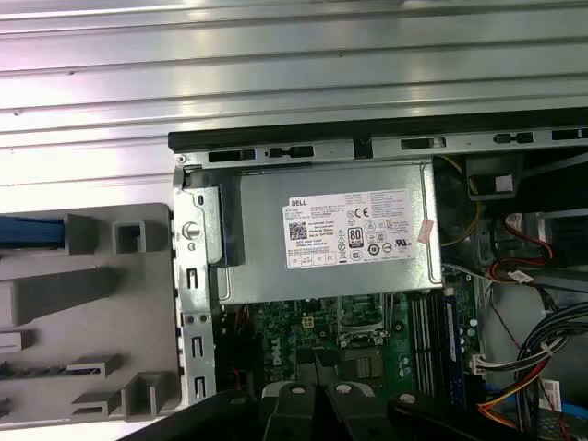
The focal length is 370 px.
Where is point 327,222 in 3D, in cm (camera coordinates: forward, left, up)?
(22.0, -2.0, -0.1)

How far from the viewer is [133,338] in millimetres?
358

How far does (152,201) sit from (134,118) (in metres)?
0.089

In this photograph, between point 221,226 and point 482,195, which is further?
point 482,195

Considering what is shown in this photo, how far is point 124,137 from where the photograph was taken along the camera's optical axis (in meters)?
0.377

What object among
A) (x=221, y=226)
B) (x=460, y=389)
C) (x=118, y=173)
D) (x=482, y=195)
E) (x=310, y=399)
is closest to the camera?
(x=310, y=399)

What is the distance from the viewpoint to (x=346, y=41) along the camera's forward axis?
0.388m

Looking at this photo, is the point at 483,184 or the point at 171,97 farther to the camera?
the point at 171,97

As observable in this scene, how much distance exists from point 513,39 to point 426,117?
0.279 meters

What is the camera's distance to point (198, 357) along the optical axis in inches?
7.86

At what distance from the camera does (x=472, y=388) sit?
0.343 m

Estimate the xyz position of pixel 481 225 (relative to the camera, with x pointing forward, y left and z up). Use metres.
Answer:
(0.371, -0.191, -0.005)

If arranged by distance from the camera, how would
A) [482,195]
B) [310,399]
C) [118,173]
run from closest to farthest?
[310,399]
[482,195]
[118,173]

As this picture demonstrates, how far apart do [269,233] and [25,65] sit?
35.5 centimetres

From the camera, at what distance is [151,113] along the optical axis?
38.0 centimetres

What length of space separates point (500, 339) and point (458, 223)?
127mm

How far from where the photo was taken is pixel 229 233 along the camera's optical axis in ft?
0.690

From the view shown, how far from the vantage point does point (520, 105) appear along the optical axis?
391 millimetres

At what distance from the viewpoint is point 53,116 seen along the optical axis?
377 millimetres

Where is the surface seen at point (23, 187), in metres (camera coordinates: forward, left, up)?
(0.373, 0.279, 0.034)

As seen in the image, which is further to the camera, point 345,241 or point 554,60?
point 554,60

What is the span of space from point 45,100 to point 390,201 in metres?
0.372

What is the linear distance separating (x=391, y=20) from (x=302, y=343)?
349mm
